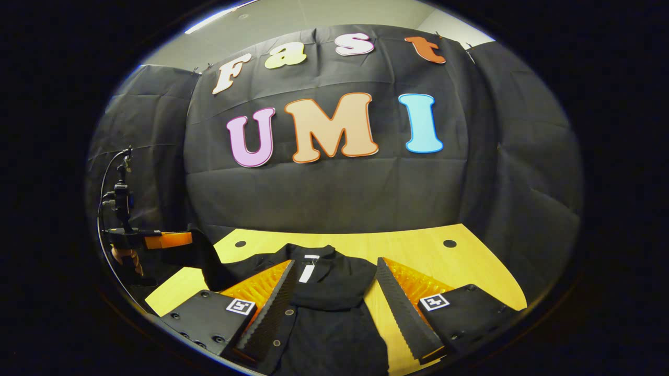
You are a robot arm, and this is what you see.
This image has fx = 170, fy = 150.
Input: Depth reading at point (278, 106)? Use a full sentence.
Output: Point (278, 106) sits 631 millimetres from the camera.
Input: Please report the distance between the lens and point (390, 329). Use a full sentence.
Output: Relative to the camera, point (390, 329) sits at a depth of 260 millimetres.
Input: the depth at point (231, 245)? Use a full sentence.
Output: The range from the camera to point (231, 245) is 679 millimetres.
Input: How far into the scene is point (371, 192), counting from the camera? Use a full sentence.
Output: The camera sees point (371, 192) at a depth of 706 millimetres.
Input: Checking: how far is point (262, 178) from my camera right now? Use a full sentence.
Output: The z-distance from the camera to point (262, 178) is 759 millimetres.
